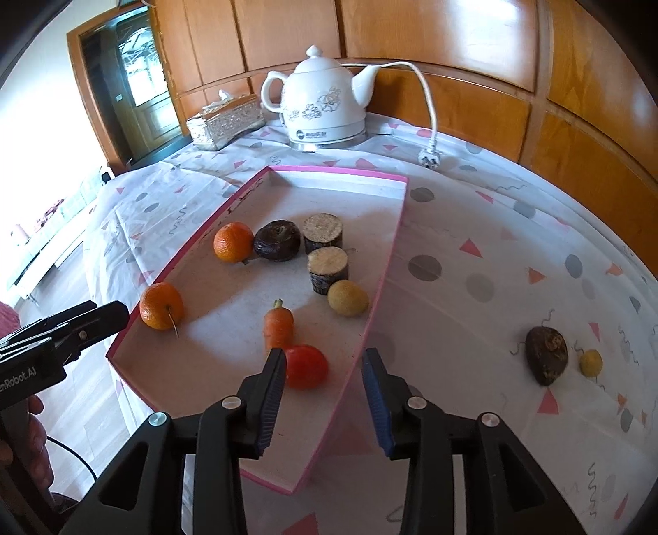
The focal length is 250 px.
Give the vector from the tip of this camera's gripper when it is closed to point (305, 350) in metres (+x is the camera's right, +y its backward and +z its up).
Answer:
(-0.012, -0.019, -0.002)

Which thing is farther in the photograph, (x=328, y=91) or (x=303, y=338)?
(x=328, y=91)

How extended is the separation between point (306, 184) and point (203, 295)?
187 millimetres

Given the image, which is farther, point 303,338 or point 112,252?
point 112,252

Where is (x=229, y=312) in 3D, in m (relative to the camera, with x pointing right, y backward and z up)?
(-0.078, -0.199, -0.022)

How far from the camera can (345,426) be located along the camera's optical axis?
140mm

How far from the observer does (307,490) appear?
0.379 ft

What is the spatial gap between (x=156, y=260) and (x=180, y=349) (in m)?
0.14

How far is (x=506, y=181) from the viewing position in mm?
286

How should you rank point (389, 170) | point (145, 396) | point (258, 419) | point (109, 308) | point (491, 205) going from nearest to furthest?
point (258, 419), point (109, 308), point (145, 396), point (491, 205), point (389, 170)

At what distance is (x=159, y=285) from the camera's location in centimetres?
18.1

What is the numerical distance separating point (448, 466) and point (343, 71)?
0.47 m

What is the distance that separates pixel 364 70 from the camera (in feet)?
0.96

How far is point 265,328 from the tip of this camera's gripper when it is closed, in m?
0.06

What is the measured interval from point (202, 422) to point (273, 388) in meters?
0.03

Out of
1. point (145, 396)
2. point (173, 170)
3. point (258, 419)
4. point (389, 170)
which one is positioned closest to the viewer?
point (258, 419)

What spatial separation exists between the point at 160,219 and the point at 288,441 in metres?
0.36

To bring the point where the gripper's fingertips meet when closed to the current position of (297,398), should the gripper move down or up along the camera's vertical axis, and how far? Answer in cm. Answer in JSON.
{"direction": "down", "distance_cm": 3.5}

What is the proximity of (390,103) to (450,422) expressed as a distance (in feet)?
1.70

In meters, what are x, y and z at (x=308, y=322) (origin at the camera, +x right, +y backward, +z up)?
(-0.011, -0.186, -0.026)

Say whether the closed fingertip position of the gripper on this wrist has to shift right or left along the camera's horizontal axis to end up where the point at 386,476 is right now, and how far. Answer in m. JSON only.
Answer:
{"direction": "right", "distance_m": 0.037}

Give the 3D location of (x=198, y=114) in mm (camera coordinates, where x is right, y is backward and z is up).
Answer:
(-299, -447, 413)

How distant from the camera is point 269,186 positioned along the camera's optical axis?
316 millimetres

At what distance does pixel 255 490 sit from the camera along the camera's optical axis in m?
0.12

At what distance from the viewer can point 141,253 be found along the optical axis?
0.905ft

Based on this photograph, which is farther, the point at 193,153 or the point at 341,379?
the point at 193,153

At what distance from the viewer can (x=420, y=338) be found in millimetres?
172
